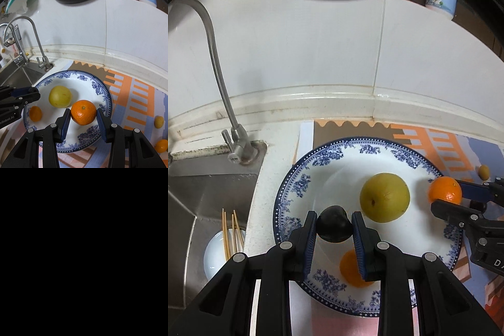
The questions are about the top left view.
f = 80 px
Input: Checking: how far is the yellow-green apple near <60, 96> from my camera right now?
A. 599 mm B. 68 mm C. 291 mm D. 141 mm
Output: D.
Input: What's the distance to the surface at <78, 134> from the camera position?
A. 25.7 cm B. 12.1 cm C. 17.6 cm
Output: B.
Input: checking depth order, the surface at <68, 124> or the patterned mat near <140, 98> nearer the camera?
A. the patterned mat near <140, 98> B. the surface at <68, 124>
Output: B.
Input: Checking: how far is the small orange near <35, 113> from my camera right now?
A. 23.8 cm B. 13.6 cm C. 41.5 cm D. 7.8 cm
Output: B.
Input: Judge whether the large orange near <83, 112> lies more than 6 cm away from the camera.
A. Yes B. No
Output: A.
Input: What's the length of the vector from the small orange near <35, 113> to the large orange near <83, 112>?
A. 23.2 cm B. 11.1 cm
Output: B.
